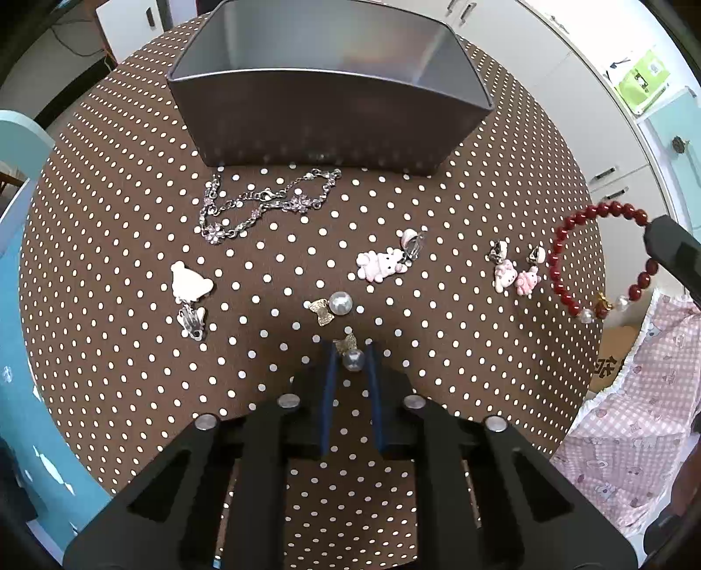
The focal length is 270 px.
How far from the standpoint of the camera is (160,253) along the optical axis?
4.46 inches

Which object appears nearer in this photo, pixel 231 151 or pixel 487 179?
pixel 231 151

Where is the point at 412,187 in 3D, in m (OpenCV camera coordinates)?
(0.036, -0.057, 0.145)

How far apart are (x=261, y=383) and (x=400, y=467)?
0.286 feet

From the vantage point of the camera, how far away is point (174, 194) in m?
0.117

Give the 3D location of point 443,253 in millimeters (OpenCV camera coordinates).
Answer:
(52, -18, 143)

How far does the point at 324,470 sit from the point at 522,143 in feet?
0.921

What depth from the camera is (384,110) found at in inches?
3.75

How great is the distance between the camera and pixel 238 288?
11.9cm

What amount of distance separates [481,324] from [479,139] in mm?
135

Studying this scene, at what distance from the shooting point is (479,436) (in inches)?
2.44

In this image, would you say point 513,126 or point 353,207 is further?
point 513,126

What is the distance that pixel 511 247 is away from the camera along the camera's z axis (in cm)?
15.4

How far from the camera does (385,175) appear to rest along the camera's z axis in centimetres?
14.3

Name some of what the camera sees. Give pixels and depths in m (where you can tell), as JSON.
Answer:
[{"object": "silver chain bracelet", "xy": [263, 204]}, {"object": "dotted brown table", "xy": [110, 219]}, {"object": "grey metal box", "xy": [329, 110], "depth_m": 0.095}, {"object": "pink kitten charm", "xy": [379, 265], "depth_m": 0.132}, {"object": "small bow", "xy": [353, 358], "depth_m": 0.126}, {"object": "white bear clip", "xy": [191, 283], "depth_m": 0.113}]

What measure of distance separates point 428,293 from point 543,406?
0.129 meters

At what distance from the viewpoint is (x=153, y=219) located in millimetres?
113

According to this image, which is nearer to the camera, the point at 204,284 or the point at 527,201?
the point at 204,284
